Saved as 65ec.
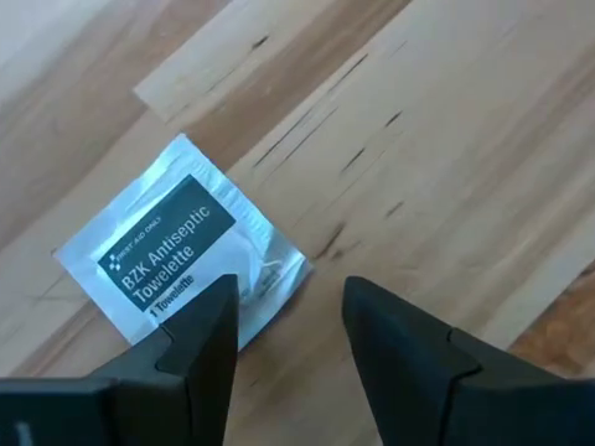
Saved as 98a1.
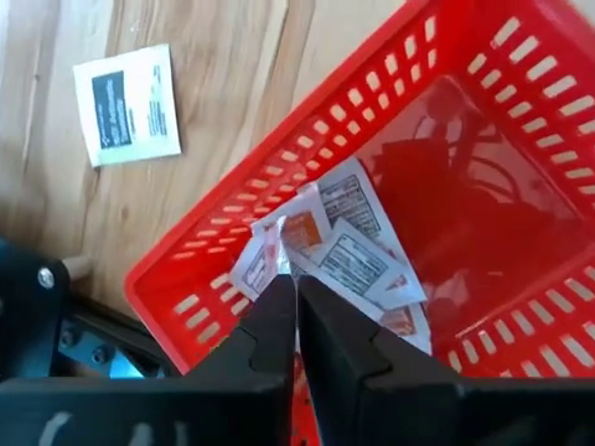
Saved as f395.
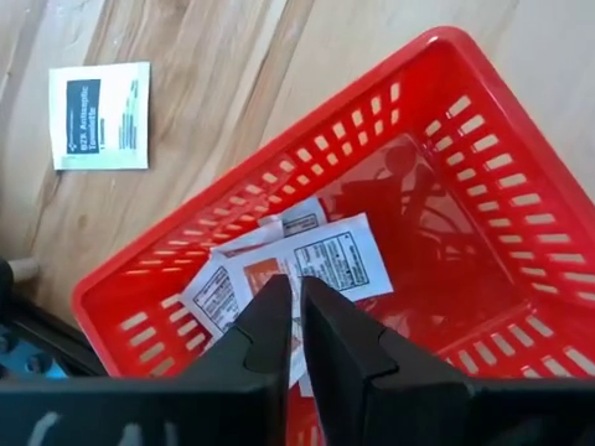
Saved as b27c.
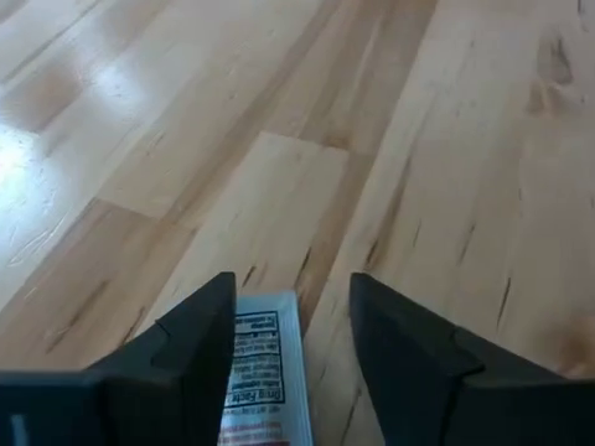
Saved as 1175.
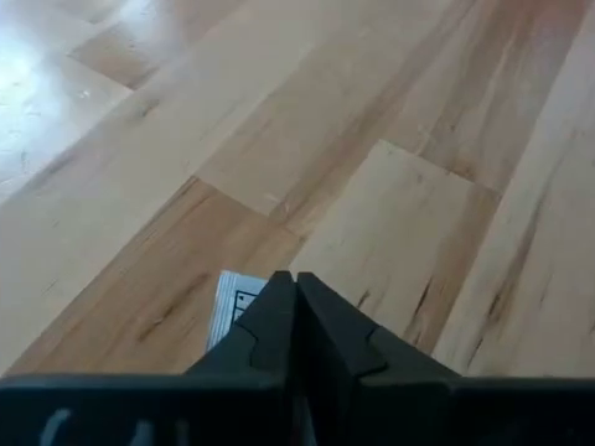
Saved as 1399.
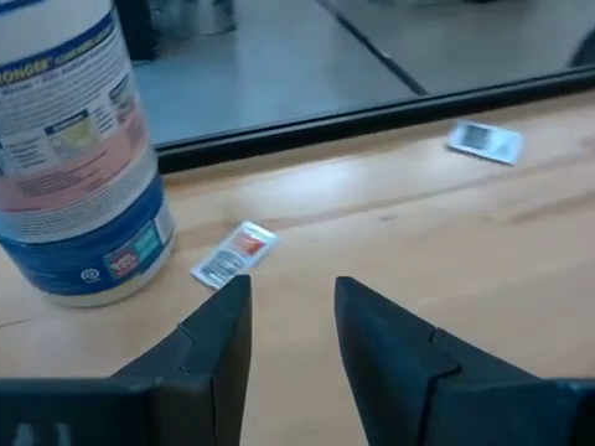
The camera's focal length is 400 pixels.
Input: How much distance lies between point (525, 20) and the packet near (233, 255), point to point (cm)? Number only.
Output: 329.9
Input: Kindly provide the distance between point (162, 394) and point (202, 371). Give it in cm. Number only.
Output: 2.5
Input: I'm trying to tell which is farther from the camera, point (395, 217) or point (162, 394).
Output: point (395, 217)
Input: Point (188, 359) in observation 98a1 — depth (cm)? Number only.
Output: 14.1
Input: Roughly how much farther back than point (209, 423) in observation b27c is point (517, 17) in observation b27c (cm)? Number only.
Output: 10.7
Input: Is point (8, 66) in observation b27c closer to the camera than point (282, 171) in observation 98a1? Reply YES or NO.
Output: NO.
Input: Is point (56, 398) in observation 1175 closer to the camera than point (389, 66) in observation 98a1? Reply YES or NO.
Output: YES.
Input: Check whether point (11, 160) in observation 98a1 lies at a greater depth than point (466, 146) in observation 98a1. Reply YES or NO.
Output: YES.
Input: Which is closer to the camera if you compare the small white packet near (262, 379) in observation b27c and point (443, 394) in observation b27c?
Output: point (443, 394) in observation b27c
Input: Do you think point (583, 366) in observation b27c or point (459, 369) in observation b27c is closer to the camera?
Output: point (459, 369) in observation b27c
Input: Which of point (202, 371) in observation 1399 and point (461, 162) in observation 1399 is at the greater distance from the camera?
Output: point (461, 162) in observation 1399
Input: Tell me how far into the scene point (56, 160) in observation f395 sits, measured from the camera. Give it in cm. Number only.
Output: 19.8
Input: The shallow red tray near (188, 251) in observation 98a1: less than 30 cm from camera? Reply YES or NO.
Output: YES.
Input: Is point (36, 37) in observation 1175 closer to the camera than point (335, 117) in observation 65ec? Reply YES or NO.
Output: NO.
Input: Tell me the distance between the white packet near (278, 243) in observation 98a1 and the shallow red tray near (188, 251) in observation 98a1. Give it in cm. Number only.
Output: 3.9
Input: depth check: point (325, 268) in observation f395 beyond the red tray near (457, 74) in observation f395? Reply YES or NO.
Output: YES.
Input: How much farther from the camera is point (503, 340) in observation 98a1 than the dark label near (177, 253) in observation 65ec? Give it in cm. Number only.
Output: 3.9
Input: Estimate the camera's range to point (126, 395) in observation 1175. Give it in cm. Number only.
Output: 3.3
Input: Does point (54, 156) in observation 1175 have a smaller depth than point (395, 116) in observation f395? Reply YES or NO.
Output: YES.
